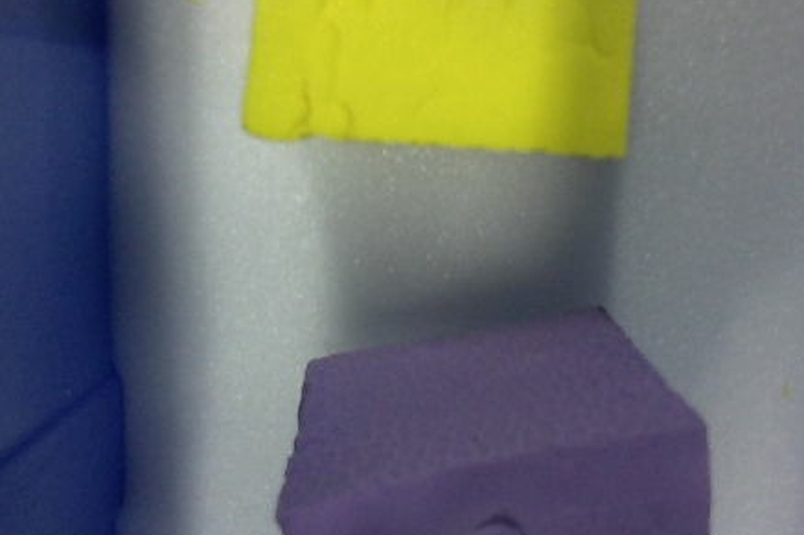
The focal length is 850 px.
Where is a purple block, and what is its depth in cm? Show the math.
Position in the image: (493, 500)
Opposite edges: (280, 502), (707, 502)
Size in pixels = 707 - 280 = 427 px
Actual size: about 5.4 cm
Distance from the camera = focal length * actual size / size in pixels = 850 * 5.4 / 427 = 10.7 cm
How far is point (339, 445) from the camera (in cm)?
11.7
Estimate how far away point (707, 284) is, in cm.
20.0
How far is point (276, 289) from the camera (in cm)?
19.9
